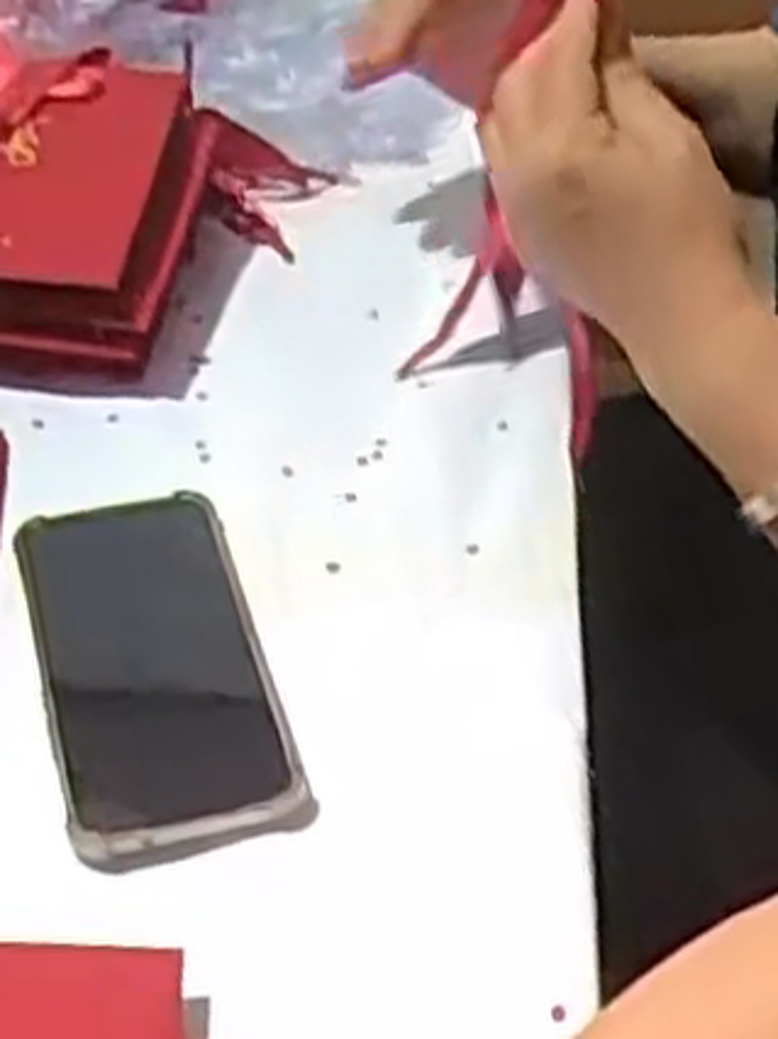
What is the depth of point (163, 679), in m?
0.586
